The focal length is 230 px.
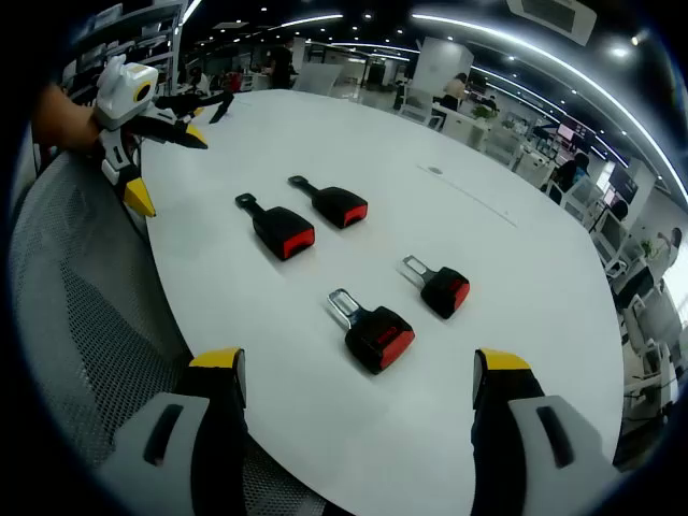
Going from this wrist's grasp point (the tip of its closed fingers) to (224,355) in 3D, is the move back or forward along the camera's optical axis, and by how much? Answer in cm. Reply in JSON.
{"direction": "back", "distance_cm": 5.2}

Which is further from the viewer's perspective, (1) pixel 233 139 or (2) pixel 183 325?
(1) pixel 233 139

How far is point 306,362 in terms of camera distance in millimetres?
187

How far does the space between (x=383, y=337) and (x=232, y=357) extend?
14.4 centimetres

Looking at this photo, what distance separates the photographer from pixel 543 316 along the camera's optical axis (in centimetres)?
32.4

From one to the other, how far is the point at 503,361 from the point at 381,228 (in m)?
0.308

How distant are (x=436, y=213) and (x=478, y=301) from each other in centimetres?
22.8

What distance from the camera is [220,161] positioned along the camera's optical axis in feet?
1.250

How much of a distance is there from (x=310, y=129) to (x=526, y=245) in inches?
28.12

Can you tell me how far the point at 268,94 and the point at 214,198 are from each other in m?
0.917

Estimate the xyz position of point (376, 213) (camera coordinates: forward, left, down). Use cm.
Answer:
(39.3, -4.4, -7.7)

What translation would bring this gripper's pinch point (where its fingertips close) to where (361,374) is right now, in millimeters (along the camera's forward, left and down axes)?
(66, -5, 47)

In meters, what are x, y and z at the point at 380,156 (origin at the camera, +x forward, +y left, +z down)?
(0.593, -0.080, -0.284)

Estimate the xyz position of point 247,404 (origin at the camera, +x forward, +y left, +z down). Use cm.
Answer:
(14.4, 8.5, 12.1)

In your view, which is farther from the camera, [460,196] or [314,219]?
[460,196]

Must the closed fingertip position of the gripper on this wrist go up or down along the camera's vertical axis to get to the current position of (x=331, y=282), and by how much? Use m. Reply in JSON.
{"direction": "up", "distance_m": 0.033}

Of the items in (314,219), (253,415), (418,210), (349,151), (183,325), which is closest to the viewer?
(253,415)

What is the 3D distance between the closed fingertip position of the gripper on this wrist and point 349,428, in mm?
86

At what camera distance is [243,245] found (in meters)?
0.263

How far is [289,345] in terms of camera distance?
0.194 m

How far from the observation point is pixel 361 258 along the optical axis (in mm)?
301

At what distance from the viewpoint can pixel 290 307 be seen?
0.730ft

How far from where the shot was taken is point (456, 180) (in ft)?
2.153

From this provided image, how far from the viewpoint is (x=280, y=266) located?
0.256 metres

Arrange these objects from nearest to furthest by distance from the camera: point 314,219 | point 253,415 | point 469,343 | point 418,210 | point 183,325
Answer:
1. point 253,415
2. point 183,325
3. point 469,343
4. point 314,219
5. point 418,210

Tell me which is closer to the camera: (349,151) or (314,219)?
(314,219)

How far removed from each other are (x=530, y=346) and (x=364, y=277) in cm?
29.6
